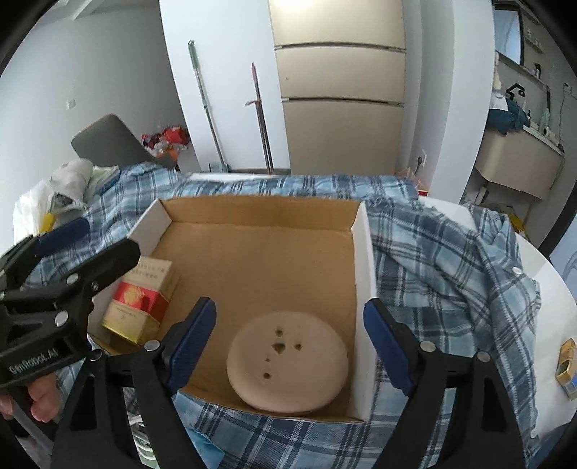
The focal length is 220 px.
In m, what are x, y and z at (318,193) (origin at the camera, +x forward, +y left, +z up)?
(0.276, -0.039, 0.061)

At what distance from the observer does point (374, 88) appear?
68.7 centimetres

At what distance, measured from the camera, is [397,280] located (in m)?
0.187

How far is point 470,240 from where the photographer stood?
0.163m

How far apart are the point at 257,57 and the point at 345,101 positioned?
2.487 feet

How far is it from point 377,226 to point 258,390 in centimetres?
19.4

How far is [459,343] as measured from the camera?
129 mm

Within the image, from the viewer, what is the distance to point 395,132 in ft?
2.625

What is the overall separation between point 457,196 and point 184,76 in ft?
6.508

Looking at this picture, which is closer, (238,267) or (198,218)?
(238,267)

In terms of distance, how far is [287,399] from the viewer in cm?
11.0

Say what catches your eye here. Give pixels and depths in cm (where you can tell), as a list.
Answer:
- blue-and-white plaid cloth (451, 260): 17.4 cm
- round pink sponge (287, 363): 13.2 cm
- red-and-gold packet (141, 307): 16.0 cm
- cardboard box (362, 253): 17.8 cm
- white table (552, 274)

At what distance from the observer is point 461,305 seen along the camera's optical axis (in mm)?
149

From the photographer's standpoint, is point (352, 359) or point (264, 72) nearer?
point (352, 359)

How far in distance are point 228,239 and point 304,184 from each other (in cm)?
13.0

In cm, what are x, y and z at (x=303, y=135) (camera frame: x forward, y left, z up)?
(92.6, -6.9, 47.8)

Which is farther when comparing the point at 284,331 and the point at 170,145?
the point at 170,145

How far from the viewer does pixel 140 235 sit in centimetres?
21.4
